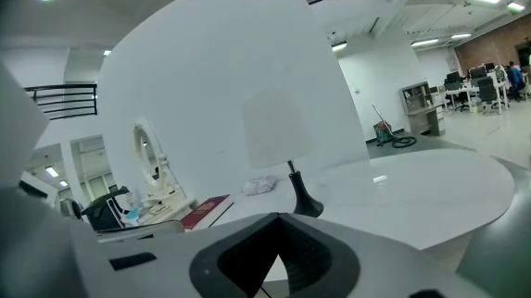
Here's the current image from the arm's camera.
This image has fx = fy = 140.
the shade measured width ... 0.15 m
the shade camera depth ... 0.30 m
